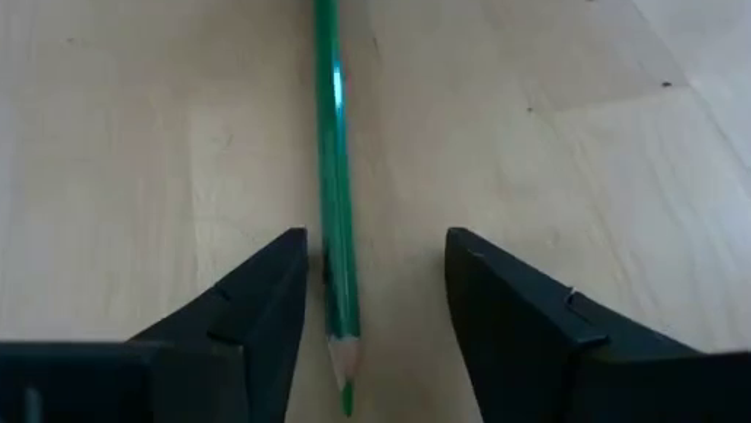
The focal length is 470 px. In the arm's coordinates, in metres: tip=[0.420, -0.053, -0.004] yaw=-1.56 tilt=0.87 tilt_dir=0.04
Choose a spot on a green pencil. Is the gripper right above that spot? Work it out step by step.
Green pencil: at (331, 161)
Going straight down, the gripper lands at: (376, 249)
Offset right in the image ≈ -0.011 m
Offset up in the image ≈ 0.021 m
Image right, in the arm's axes = (cos(yaw), sin(yaw)) = (cos(-1.56), sin(-1.56)) = (0.011, -1.000)
Image up, in the arm's axes = (-sin(yaw), cos(yaw)) = (1.000, 0.011)
Move = offset right · image right + offset up · image up = -0.011 · (0.011, -1.000) + 0.021 · (1.000, 0.011) = (0.021, 0.011) m
Target = tip + move = (0.420, -0.053) + (0.021, 0.011) = (0.441, -0.042) m
Distance to move = √(0.021² + 0.011²) = 0.024 m
Lined up (within 0.02 m)? 0.024 ≥ 0.02, so no
